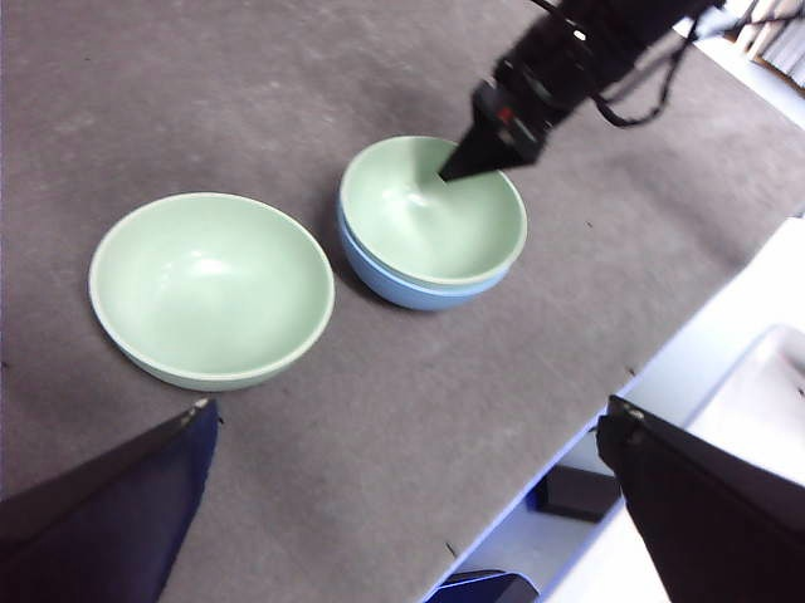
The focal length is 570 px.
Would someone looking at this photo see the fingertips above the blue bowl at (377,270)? no
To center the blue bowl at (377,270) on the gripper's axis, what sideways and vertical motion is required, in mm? left by 23; down by 44
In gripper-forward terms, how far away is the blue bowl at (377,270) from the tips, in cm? 25.8
